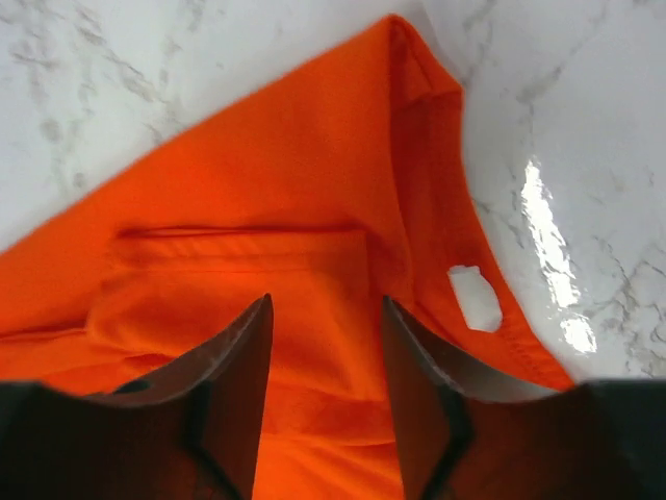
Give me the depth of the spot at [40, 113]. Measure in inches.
I'd estimate 8.8 inches.

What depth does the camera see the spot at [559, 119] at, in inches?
Somewhere near 5.6 inches.

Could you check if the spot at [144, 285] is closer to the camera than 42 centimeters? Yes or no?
Yes

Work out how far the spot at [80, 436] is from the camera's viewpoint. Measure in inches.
I'd estimate 1.6 inches.

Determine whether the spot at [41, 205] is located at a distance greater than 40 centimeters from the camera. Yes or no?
No

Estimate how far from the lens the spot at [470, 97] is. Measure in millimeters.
Depth: 150 millimeters.

